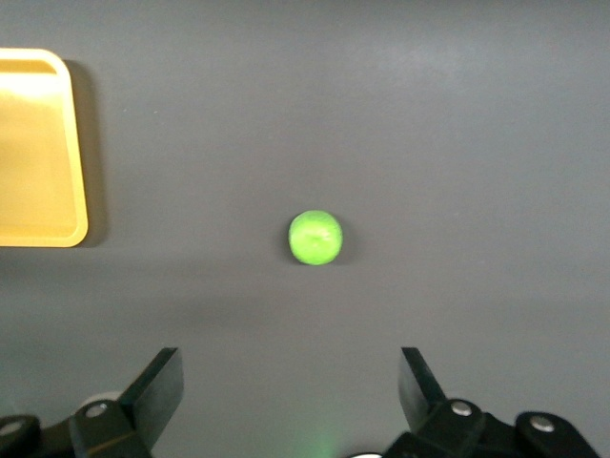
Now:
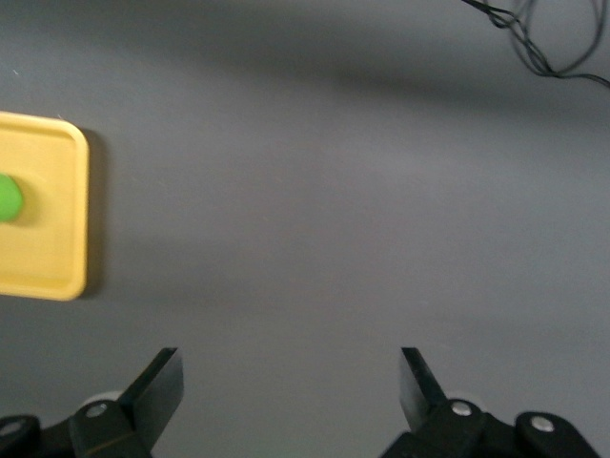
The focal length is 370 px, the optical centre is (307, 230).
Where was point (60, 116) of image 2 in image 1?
[39, 47]
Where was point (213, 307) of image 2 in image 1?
[224, 243]
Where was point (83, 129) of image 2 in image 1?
[64, 59]
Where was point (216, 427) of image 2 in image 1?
[242, 373]
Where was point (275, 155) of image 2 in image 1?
[273, 64]
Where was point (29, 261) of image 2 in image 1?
[29, 211]
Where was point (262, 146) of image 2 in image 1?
[257, 56]
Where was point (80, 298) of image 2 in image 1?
[86, 245]
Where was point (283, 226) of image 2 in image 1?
[290, 145]
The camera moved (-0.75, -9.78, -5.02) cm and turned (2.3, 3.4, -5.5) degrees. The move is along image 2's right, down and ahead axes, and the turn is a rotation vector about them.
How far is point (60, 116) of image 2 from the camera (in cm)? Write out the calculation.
Same point in image 1: (39, 47)
Lens distortion: small
Without the rotation = (39, 47) rotated by (-2.3, -3.4, 5.5) degrees = (29, 31)
Disparity in y = 31 − 116 = -85 px
Pixels from centre = 31 − 230 = -199 px
Depth = (focal length × move down − pixels from centre × move ahead) / disparity = (370 × (-9.78) − (-199) × (-5.02)) / (-85) = (-3618.6 − 998.98) / (-85) = -4617.58 / (-85) = 54.3 cm
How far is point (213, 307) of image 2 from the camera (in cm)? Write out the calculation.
Same point in image 1: (224, 243)
Lens distortion: small
Without the rotation = (224, 243) rotated by (-2.3, -3.4, 5.5) degrees = (199, 249)
Disparity in y = 249 − 307 = -58 px
Pixels from centre = 249 − 230 = 19 px
Depth = (focal length × move down − pixels from centre × move ahead) / disparity = (370 × (-9.78) − 19 × (-5.02)) / (-58) = (-3618.6 − (-95.38)) / (-58) = -3523.22 / (-58) = 60.7 cm
